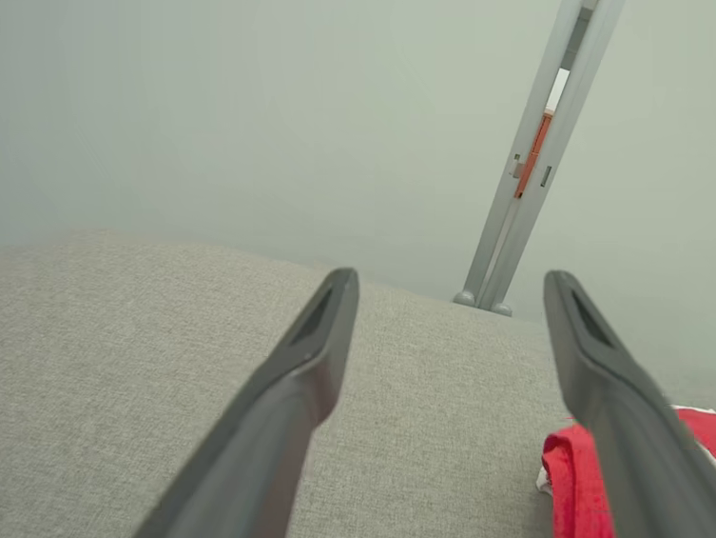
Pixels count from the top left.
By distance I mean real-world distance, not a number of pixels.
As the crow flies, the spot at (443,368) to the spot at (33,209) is 31.1 inches.
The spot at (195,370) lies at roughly 12.9 inches from the camera.
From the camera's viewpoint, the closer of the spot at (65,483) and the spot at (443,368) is the spot at (65,483).
